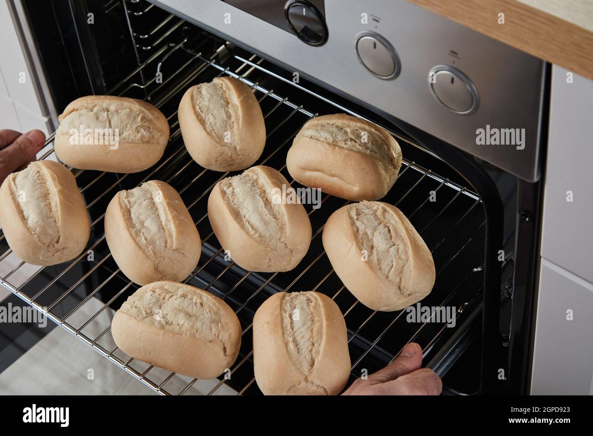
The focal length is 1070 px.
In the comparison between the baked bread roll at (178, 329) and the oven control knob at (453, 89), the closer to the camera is the oven control knob.
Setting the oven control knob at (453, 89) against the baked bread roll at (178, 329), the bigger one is the baked bread roll.
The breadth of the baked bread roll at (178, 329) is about eight centimetres.
